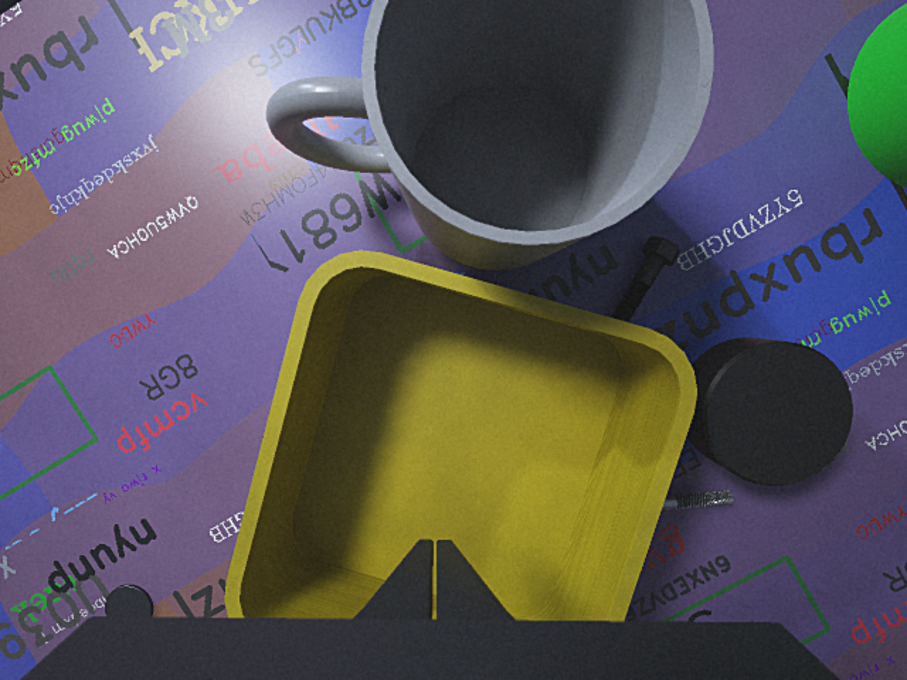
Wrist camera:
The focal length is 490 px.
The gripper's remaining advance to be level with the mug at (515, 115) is 77 mm.
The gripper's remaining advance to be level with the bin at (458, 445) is 80 mm.
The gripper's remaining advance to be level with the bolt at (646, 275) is 70 mm.
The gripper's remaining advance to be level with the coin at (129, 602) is 87 mm.
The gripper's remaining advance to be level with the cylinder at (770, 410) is 54 mm.
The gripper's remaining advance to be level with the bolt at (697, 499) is 72 mm.
